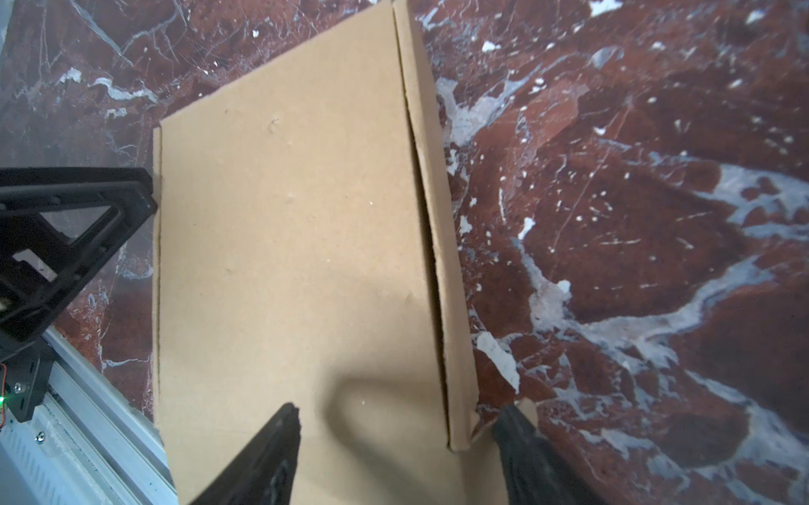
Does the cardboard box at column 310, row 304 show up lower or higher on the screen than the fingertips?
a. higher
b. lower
a.
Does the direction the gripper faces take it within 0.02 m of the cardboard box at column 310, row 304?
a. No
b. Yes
a.
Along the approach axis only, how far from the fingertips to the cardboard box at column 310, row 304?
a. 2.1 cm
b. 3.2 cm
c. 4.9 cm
b.
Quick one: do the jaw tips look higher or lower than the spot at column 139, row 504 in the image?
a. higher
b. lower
a.
